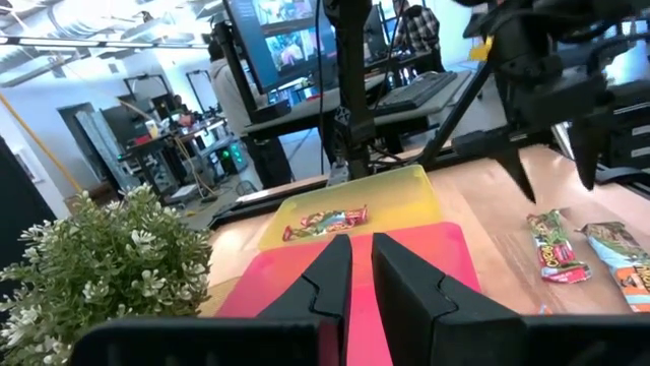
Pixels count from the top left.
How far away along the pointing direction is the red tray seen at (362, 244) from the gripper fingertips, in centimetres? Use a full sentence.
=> Ignoring sideways offset, the red tray seen at (362, 244) is ahead of the fingertips along the gripper's pointing direction by 25.3 centimetres.
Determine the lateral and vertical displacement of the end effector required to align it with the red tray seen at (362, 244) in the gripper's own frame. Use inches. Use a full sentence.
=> The sideways and vertical offset from the gripper's axis to the red tray seen at (362, 244) is 1.2 inches to the right and 5.7 inches down.
